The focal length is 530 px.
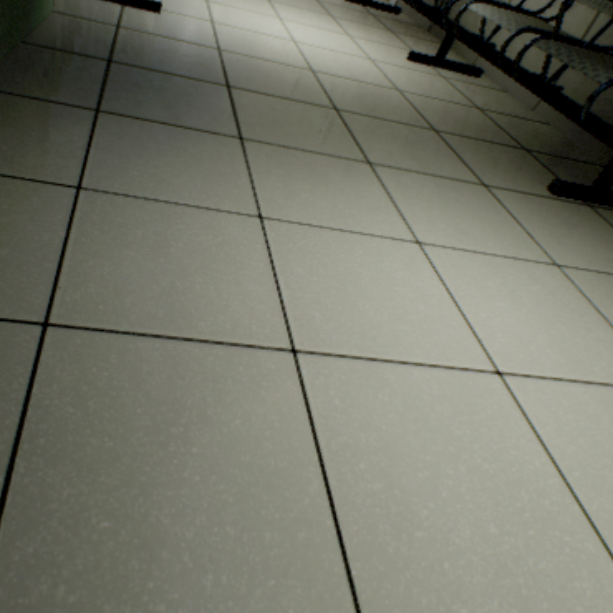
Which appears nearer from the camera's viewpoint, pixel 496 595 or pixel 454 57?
pixel 496 595

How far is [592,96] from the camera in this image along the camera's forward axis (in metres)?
2.15

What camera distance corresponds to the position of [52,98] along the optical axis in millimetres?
1597

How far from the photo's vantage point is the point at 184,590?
72 centimetres

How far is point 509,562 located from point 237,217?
959mm

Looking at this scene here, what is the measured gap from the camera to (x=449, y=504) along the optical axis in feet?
3.26

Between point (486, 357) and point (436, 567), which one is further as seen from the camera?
point (486, 357)

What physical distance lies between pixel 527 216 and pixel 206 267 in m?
1.38

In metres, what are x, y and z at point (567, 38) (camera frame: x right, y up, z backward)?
(1.21, 1.29, -2.67)

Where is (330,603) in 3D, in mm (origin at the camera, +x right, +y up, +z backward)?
(24, -410, -789)

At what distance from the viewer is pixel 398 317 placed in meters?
1.35

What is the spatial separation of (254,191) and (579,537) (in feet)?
3.63

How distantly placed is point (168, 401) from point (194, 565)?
0.90ft

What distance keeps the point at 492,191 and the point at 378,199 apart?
2.02 ft

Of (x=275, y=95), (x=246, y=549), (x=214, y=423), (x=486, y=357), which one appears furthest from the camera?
(x=275, y=95)

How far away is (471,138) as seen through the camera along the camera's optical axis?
263 cm

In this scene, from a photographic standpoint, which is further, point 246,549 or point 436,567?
point 436,567

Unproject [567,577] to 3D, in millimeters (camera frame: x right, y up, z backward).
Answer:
(406, -430, -977)

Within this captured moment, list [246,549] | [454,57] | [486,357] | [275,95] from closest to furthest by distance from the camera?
[246,549], [486,357], [275,95], [454,57]

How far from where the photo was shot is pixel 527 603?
91 cm

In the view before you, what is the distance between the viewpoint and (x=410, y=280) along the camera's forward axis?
4.89 feet

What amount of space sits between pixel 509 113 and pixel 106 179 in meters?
2.62

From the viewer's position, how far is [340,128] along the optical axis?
2201 millimetres
